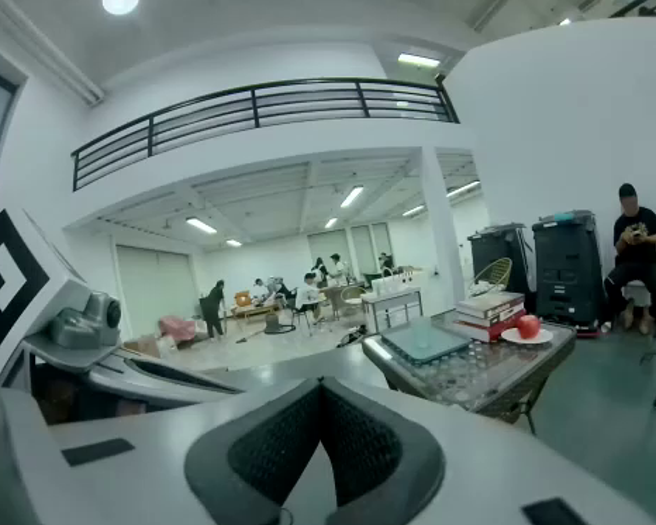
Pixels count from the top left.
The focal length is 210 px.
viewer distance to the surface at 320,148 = 2.42m
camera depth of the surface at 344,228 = 5.65m
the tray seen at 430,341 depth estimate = 0.72m
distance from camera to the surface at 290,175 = 3.33m
